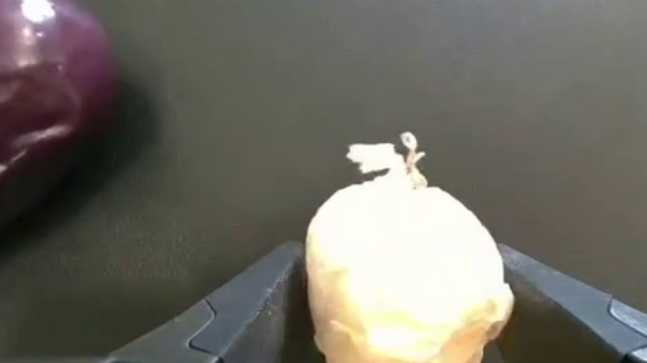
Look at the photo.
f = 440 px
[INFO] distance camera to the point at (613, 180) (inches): 4.7
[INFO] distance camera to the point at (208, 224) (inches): 4.3
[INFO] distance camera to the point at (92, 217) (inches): 4.3
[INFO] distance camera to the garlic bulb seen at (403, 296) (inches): 3.2
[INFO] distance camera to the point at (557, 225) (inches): 4.6
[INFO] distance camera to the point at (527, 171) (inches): 4.6
